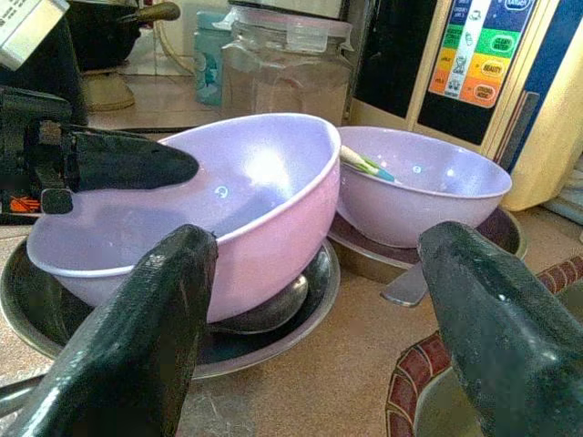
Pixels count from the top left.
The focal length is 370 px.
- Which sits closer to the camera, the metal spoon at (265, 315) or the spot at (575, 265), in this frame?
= metal spoon at (265, 315)
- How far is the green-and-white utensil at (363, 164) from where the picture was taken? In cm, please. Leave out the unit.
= 23.1
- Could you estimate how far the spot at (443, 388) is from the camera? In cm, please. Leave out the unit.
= 20.1
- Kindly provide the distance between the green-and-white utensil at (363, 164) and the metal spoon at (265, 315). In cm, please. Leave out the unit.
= 11.0
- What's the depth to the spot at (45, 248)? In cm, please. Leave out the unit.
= 15.4
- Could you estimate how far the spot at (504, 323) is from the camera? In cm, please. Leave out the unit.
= 6.2
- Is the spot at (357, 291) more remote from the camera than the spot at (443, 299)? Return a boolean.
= True
